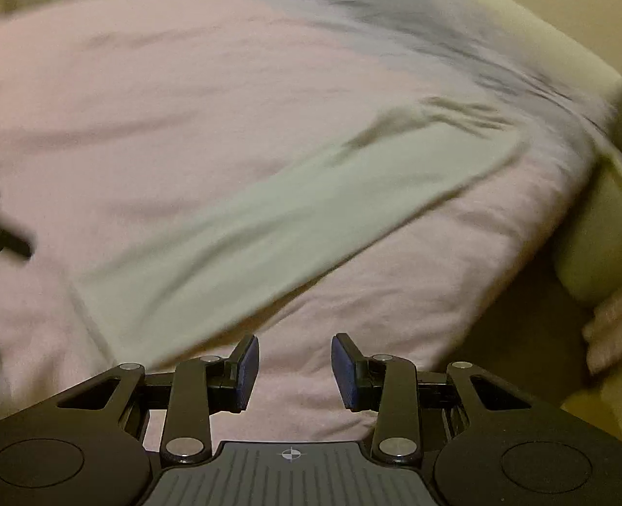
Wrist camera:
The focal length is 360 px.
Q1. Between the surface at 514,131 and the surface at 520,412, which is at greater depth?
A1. the surface at 514,131

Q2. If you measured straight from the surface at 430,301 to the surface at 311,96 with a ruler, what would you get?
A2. around 0.451 m

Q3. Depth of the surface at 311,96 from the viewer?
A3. around 0.648 m

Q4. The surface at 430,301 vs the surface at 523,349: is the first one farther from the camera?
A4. no

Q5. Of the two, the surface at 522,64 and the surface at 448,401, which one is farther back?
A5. the surface at 522,64

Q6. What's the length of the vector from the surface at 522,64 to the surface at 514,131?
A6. around 0.539 m

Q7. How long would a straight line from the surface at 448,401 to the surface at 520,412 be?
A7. around 0.022 m

